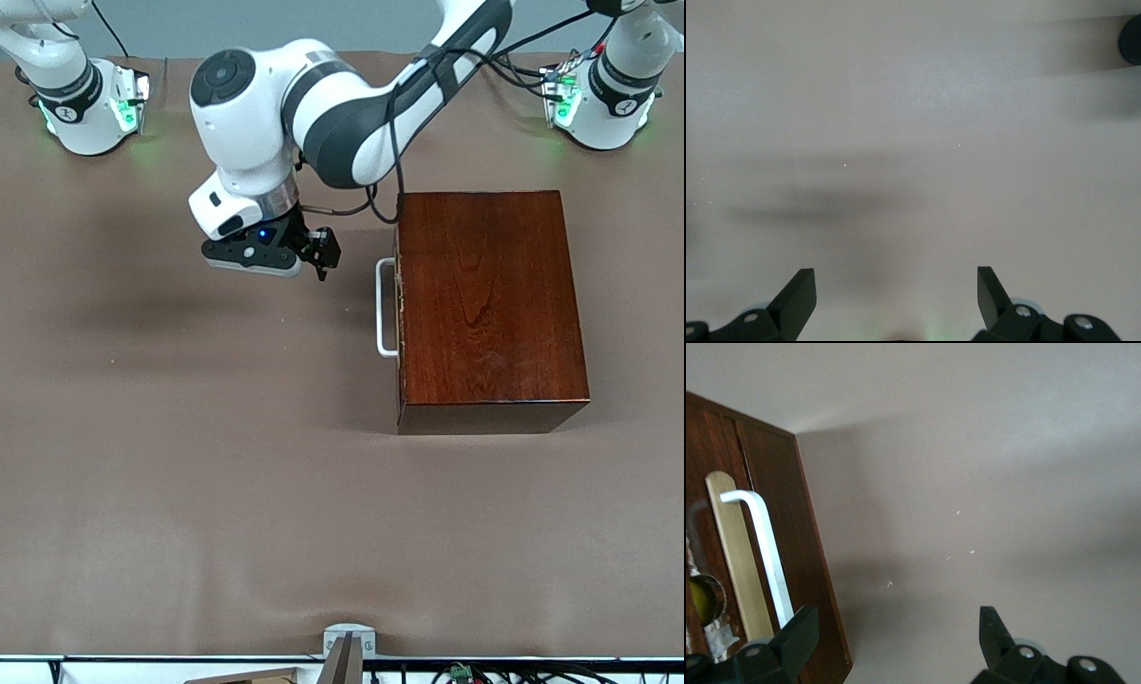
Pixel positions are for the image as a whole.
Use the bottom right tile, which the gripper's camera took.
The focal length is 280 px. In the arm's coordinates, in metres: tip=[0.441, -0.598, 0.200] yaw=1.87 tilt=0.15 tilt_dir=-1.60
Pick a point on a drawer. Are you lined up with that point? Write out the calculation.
Drawer: at (735, 556)
Going straight down, the gripper lands at: (930, 556)
Offset right in the picture: about -0.154 m
Offset up in the picture: about 0.028 m
Picture right, in the arm's axes = (cos(yaw), sin(yaw)) = (cos(1.87), sin(1.87)) = (-0.295, 0.956)
Picture up, in the arm's axes = (-sin(yaw), cos(yaw)) = (-0.956, -0.295)
Move = offset right * picture right + offset up * picture up = -0.154 * (-0.295, 0.956) + 0.028 * (-0.956, -0.295) = (0.019, -0.155) m
Target = tip + move = (0.441, -0.598) + (0.019, -0.155) = (0.460, -0.753) m
Length of the move = sqrt(0.019^2 + (-0.155)^2) = 0.156 m
Lined up (within 0.02 m)? 0.156 >= 0.02, so no
